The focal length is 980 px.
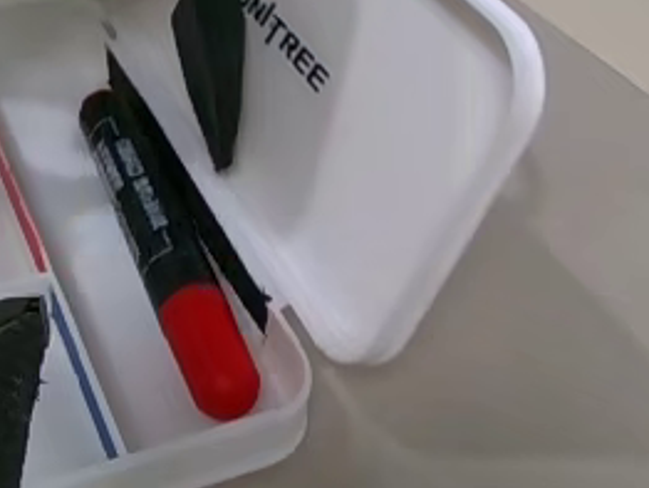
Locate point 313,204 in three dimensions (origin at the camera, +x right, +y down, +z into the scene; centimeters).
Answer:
(-0.3, -0.9, 23.8)

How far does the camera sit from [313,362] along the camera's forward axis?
0.240m

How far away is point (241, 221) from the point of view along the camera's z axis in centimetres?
25.7

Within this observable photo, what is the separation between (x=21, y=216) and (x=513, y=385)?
13.8cm

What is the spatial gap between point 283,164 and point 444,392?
70 mm

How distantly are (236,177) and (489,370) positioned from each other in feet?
0.276

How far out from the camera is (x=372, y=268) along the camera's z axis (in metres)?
0.218

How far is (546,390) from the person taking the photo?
0.244 metres

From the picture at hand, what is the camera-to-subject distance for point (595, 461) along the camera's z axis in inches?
8.95

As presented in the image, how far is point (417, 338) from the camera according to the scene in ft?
0.837

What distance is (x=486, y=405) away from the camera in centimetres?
23.9

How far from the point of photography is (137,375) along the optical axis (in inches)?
9.14

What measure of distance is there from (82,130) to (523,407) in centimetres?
15.1

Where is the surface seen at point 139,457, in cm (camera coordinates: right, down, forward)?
(-3.7, 4.2, 19.2)

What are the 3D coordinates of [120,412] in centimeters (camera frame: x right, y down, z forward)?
(-4.7, 3.9, 22.3)

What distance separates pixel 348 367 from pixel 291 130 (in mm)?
61

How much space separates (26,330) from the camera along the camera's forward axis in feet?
0.316

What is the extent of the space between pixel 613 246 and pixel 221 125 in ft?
0.401
